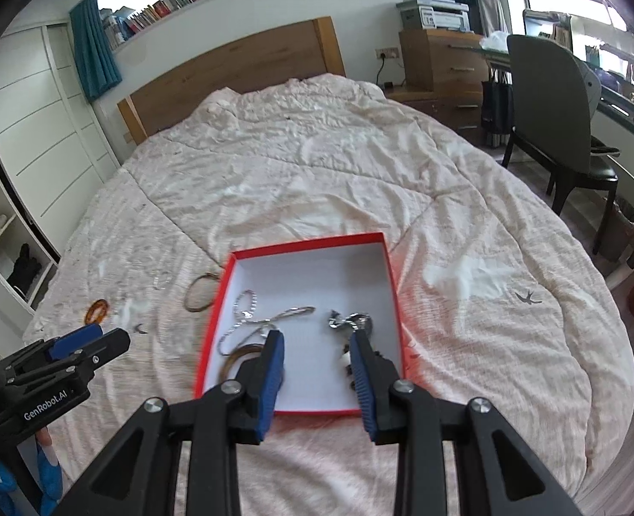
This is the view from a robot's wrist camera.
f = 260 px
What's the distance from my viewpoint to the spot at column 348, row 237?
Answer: Maybe 324mm.
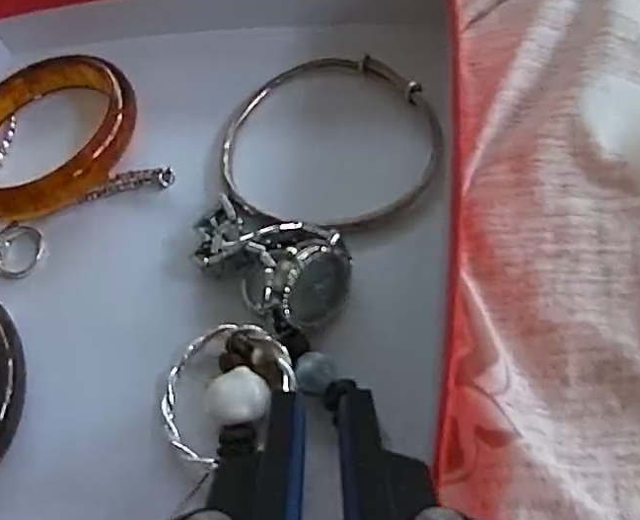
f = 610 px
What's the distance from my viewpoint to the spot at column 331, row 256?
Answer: Maybe 158mm.
